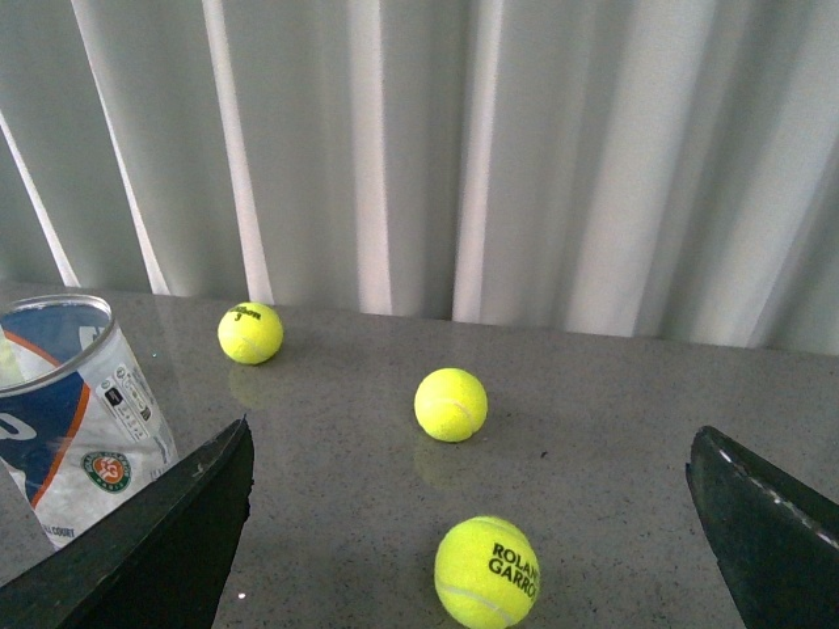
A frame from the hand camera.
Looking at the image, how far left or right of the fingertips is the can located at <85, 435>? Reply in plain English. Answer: The side-to-side move that centers the gripper on the can located at <85, 435> is 18.0 cm to the left.
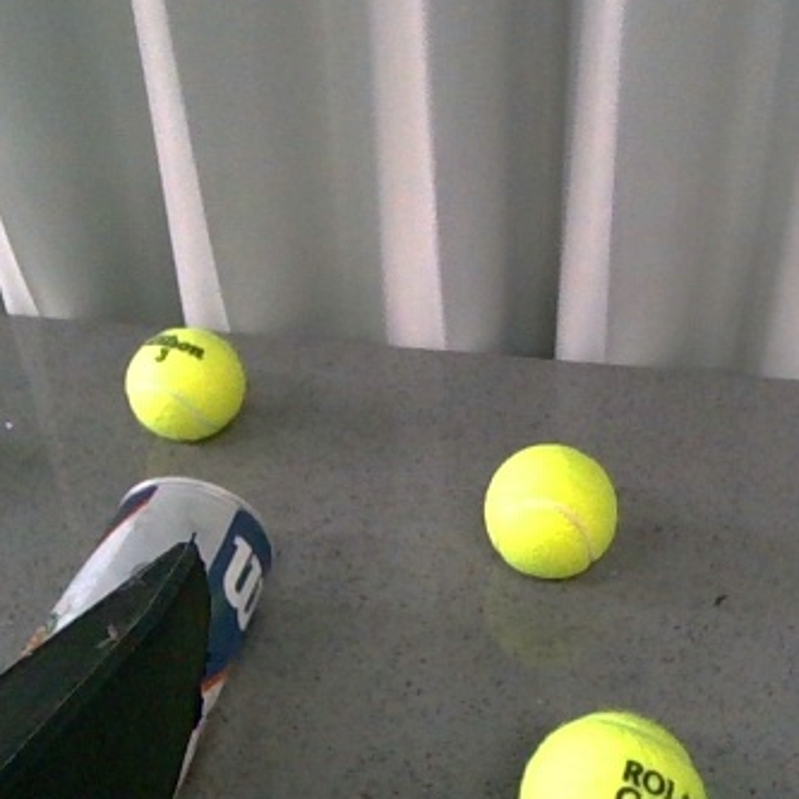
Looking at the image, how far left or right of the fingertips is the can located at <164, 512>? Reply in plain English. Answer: The side-to-side move that centers the gripper on the can located at <164, 512> is 15.5 cm to the left.
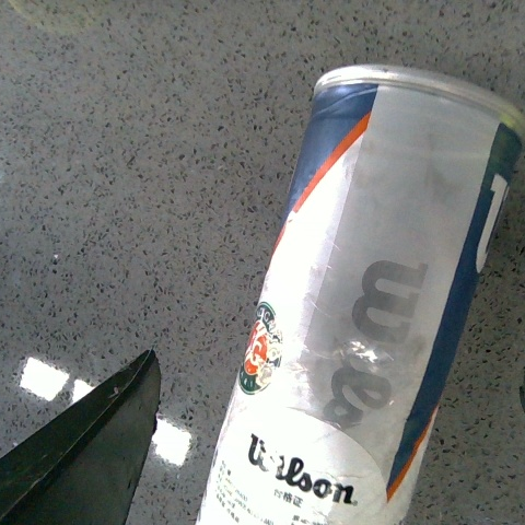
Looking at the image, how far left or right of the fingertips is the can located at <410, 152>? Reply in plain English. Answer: The side-to-side move that centers the gripper on the can located at <410, 152> is 2.2 cm to the right.
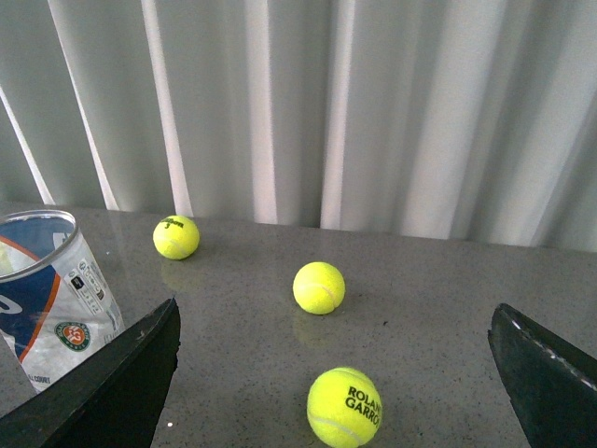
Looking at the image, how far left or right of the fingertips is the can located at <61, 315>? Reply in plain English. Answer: The side-to-side move that centers the gripper on the can located at <61, 315> is 18.4 cm to the left.
